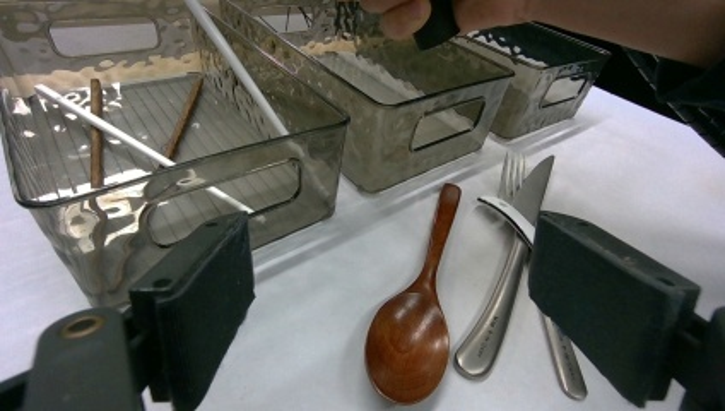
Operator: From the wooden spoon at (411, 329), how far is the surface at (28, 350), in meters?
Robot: 0.178 m
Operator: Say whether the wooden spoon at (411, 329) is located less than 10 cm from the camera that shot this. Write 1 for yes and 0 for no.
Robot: 0
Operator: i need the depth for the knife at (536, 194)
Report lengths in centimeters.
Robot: 29.5 cm
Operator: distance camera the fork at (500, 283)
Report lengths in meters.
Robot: 0.235 m
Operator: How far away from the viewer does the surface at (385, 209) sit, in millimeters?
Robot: 277 mm
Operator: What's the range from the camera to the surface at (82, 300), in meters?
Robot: 0.191 m
